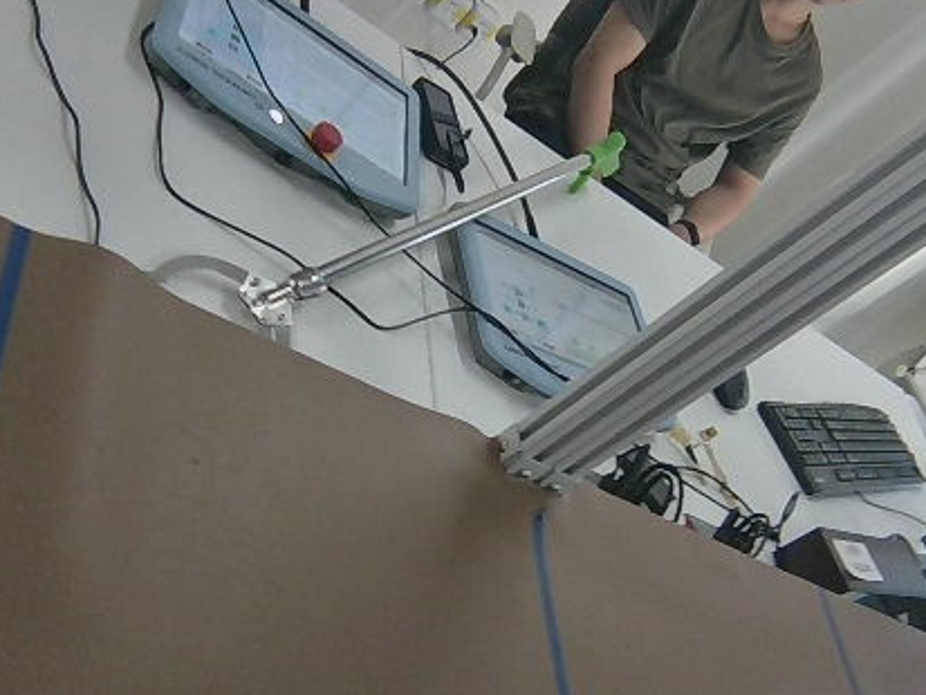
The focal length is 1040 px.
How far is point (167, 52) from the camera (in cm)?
92.3
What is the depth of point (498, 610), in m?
0.698
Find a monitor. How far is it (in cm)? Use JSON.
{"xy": [214, 41], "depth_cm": 98.0}
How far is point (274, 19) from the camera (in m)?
1.082
